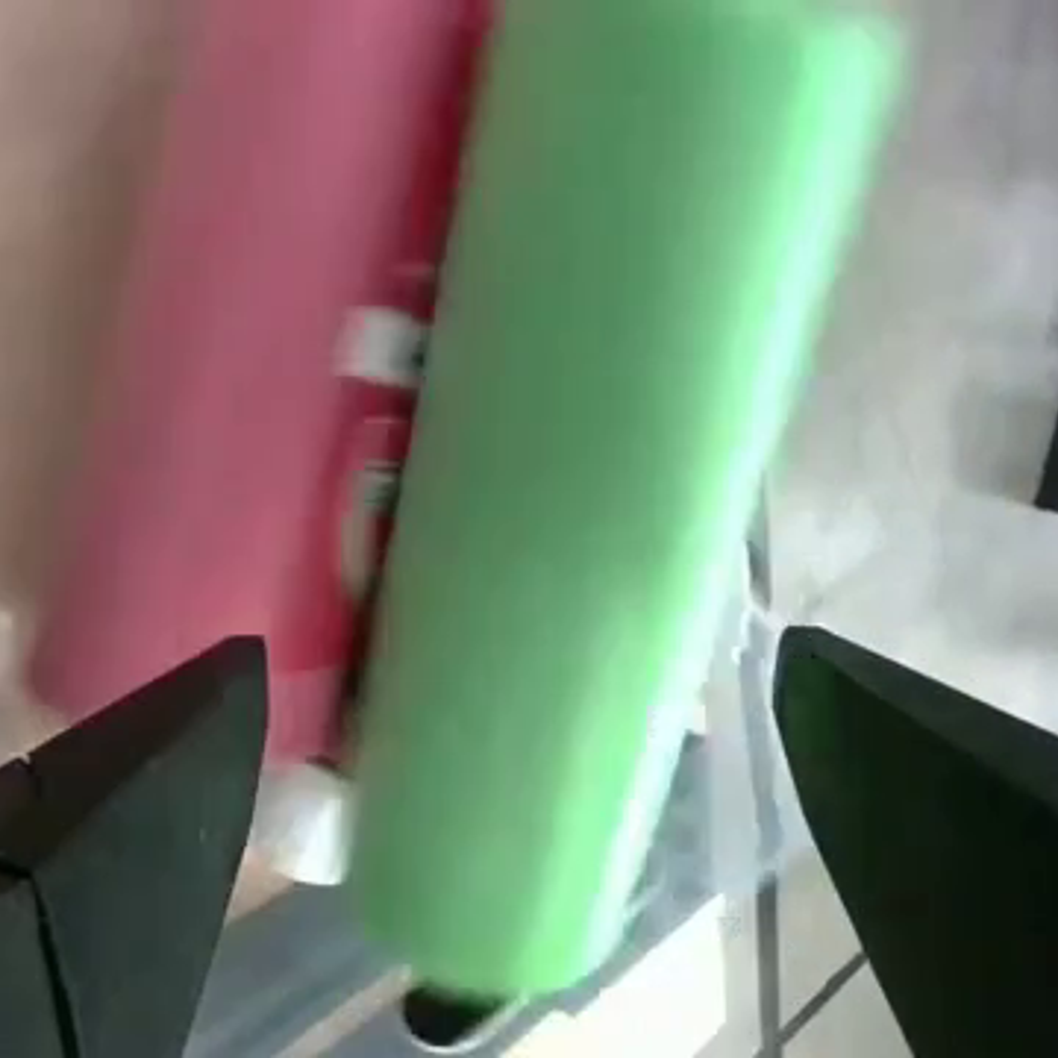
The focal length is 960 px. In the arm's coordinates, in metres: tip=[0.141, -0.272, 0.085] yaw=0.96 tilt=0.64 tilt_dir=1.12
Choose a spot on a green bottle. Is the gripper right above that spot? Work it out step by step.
Green bottle: pixel (621, 468)
Spot straight below the gripper: (372, 591)
Error right in the image: about 0.021 m
Error up in the image: about 0.020 m
Image right, in the arm's axes = (cos(yaw), sin(yaw)) = (cos(0.96), sin(0.96)) = (0.574, 0.819)
Image up, in the arm's axes = (-sin(yaw), cos(yaw)) = (-0.819, 0.574)
Move = error right * image right + error up * image up = 0.021 * (0.574, 0.819) + 0.020 * (-0.819, 0.574) = (-0.004, 0.029) m
Target = tip + move = (0.141, -0.272) + (-0.004, 0.029) = (0.137, -0.243) m
Distance to move = sqrt((-0.004)^2 + 0.029^2) = 0.029 m
Lined up (within 0.02 m)? 0.029 >= 0.02, so no
